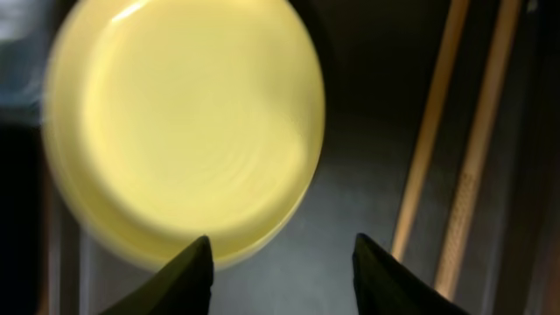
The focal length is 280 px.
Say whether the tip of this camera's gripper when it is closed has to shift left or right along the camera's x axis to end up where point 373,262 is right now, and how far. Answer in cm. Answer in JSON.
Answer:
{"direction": "right", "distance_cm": 2.5}

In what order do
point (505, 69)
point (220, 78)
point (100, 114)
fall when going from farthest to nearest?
point (100, 114) > point (220, 78) > point (505, 69)

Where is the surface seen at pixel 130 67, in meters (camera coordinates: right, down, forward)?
(-0.098, -0.059, 0.188)

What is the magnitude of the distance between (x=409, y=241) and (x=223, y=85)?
0.14 metres

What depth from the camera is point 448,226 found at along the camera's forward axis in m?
0.15

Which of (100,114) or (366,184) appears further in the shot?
(100,114)

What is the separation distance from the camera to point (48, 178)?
21.6 centimetres

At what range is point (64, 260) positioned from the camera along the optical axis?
0.714 feet

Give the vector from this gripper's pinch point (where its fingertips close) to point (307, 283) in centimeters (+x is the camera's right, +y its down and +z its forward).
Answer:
(1.8, 4.3, 7.7)

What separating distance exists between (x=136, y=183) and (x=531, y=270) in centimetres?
23.5

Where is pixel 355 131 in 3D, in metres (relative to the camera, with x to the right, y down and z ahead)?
(0.043, -0.014, 0.158)

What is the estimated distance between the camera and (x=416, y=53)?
147 millimetres

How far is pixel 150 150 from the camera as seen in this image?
19.0 cm

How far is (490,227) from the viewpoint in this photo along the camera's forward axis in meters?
0.14

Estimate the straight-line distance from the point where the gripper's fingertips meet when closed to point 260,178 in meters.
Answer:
0.08

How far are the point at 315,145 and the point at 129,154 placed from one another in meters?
0.13

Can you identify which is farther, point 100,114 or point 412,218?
point 100,114

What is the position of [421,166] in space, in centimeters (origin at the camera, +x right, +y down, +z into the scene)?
(7.6, 0.6, 15.0)

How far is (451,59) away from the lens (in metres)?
0.14

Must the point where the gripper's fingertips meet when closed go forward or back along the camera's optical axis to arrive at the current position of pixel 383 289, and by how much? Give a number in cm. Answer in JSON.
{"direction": "back", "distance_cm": 2.7}

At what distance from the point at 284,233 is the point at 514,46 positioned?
0.15m

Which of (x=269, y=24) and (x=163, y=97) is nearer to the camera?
(x=269, y=24)

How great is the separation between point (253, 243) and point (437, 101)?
0.13 metres

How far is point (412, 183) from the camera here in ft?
0.50

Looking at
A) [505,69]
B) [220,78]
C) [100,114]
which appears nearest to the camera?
[505,69]

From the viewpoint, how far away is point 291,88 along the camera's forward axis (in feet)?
0.52
